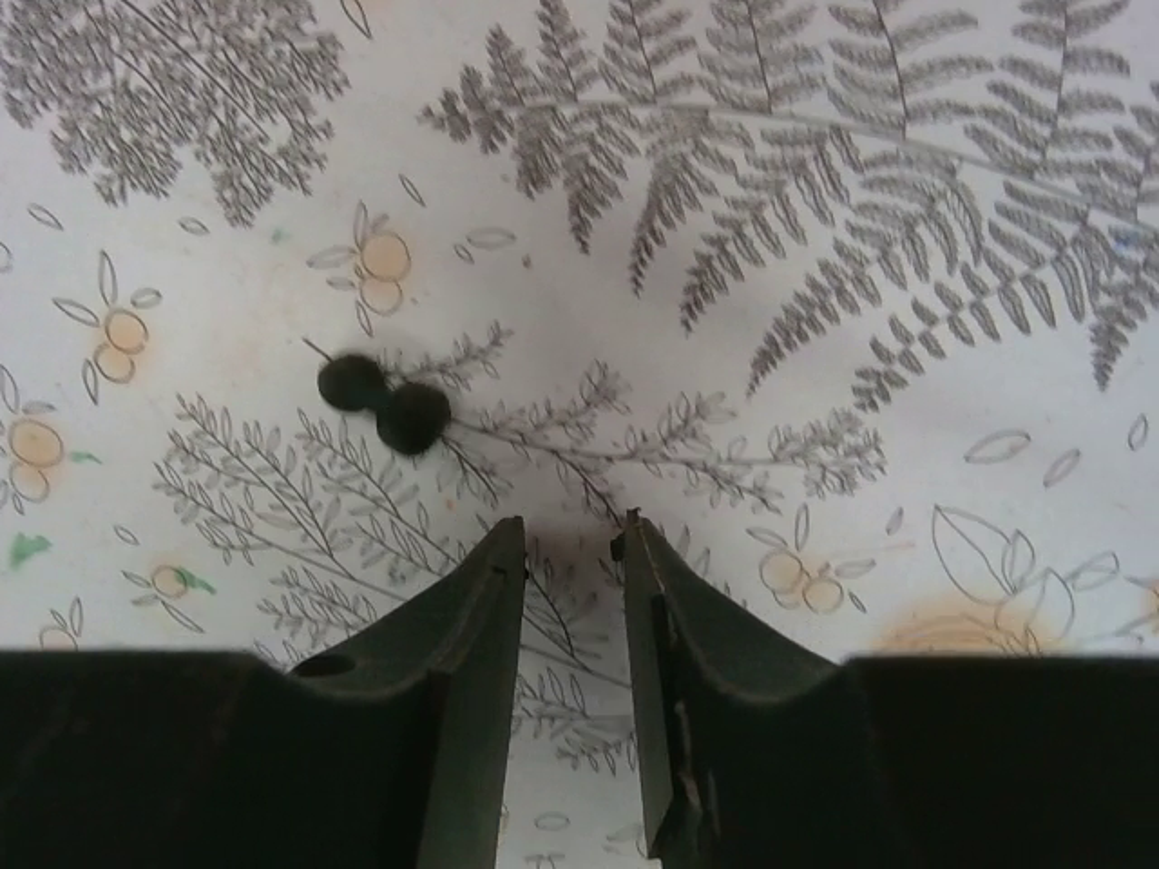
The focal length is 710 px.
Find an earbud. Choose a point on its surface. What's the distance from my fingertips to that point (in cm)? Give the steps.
Where the fingertips would meet: at (573, 534), depth ≈ 14.9 cm
Earbud: at (411, 415), depth ≈ 14.9 cm
Ahead = object depth − fingertip depth = 14.9 − 14.9 = 0.0 cm
Right of the fingertips ≈ -3.4 cm
Down from the fingertips ≈ -2.5 cm
Distance = √(ahead² + right² + down²) = √(0.0² + (-3.4)² + (-2.5)²) = 4.2 cm
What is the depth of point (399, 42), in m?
0.133
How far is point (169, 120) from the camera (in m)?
0.141
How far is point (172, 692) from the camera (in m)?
0.033
